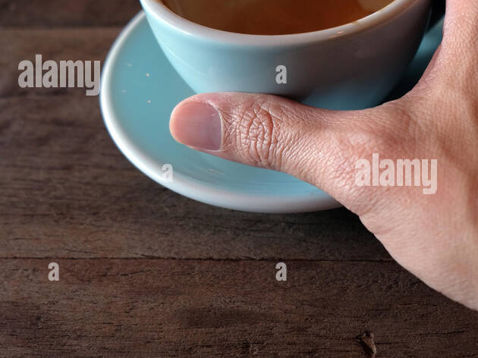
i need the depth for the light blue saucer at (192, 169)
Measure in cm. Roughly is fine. 39 cm or so.
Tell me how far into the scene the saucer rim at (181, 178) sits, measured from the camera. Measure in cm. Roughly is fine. Close to 39 cm.
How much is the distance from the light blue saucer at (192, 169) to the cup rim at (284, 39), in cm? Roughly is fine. Approximately 6 cm.
